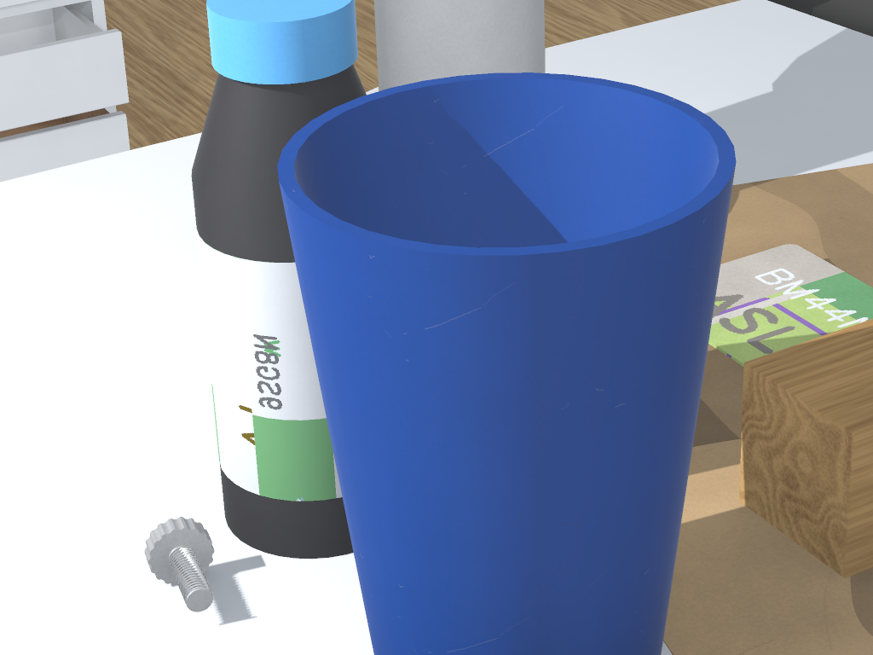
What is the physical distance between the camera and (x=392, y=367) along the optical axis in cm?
37.0

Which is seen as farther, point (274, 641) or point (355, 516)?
point (274, 641)

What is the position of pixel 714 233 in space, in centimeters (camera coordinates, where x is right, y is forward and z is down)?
(4.8, 37.3, -1.6)

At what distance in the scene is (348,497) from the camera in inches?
15.92

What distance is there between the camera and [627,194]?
1.372 ft

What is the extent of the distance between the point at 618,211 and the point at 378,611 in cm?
9.1

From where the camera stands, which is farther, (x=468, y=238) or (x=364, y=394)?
(x=468, y=238)

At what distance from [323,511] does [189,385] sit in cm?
9.0

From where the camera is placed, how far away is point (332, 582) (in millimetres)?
464

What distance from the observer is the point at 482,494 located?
1.240ft

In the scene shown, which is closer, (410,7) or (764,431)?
(764,431)

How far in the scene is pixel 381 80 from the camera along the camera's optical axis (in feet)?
1.933

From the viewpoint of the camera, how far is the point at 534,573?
38.8cm

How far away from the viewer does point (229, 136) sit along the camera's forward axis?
1.426 ft

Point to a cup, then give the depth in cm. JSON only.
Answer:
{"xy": [511, 357], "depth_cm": 36.1}

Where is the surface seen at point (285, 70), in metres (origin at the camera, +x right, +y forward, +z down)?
(-0.030, 0.426, -0.051)

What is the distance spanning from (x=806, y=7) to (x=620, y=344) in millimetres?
275
